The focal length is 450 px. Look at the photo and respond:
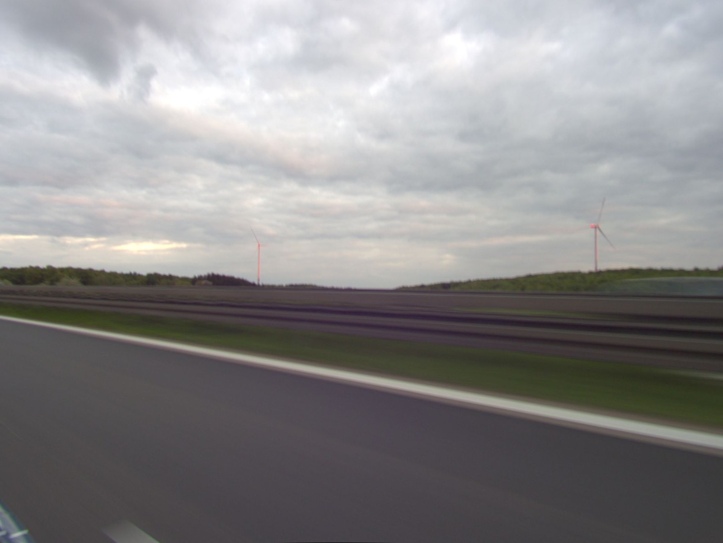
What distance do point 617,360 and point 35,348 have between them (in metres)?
11.1

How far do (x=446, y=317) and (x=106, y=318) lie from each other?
1141 centimetres

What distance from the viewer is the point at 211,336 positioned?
33.6ft

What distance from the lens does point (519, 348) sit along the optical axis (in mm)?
5903

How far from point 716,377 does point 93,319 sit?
1586cm

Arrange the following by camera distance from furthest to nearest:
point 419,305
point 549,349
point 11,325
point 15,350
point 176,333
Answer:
1. point 11,325
2. point 176,333
3. point 15,350
4. point 419,305
5. point 549,349

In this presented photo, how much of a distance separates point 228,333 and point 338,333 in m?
3.84

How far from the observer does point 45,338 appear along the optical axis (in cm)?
1112

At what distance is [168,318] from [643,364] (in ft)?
32.7

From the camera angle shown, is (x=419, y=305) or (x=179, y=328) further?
(x=179, y=328)

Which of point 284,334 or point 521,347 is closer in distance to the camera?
point 521,347

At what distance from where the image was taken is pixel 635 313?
209 inches

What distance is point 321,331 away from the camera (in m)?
7.96

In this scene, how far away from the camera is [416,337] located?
676cm

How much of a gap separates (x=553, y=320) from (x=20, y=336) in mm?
13300

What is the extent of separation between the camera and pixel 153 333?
36.2 ft

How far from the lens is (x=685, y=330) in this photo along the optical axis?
6631mm

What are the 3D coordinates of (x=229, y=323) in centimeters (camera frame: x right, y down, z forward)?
(-286, 110, 966)

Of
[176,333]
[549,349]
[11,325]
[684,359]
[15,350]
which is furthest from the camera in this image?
[11,325]

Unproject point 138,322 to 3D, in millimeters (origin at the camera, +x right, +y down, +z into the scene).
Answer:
(-6417, 1425, 12701)

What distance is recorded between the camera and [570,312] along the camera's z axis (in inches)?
228

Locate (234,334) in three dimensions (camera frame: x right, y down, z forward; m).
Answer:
(-2.94, 1.41, 10.30)

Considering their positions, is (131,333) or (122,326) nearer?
(131,333)
